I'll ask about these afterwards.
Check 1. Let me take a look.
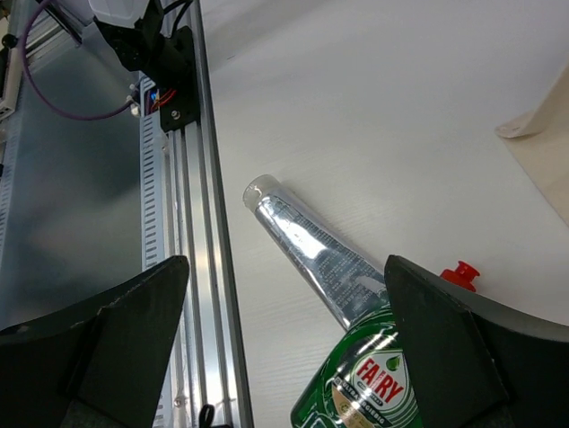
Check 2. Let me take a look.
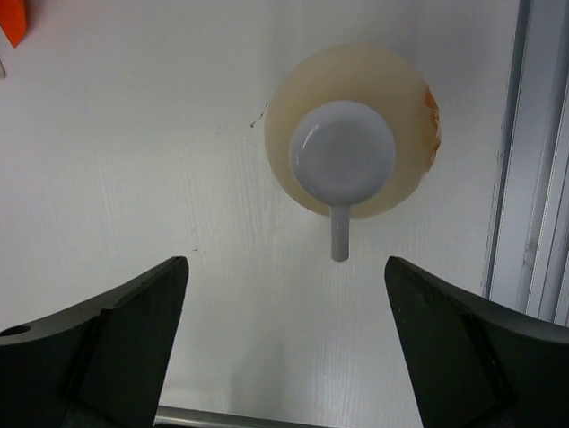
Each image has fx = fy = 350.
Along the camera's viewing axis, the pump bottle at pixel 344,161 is 102 mm out.
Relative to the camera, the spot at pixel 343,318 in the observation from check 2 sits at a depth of 304 mm.
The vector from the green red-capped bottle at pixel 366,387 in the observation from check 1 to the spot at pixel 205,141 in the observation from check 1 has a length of 382 mm.
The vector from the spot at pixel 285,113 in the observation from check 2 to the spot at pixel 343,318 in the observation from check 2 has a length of 214 mm.
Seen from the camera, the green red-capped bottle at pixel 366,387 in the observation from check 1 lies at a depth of 283 mm.
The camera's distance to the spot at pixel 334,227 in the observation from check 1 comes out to 388 mm.
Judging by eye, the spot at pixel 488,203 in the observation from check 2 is 253 mm from the camera.
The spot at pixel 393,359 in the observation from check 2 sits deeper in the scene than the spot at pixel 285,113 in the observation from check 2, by 163 mm.
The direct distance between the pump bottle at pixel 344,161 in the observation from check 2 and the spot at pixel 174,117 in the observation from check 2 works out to 216 mm.
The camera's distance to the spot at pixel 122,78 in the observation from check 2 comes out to 280 mm.
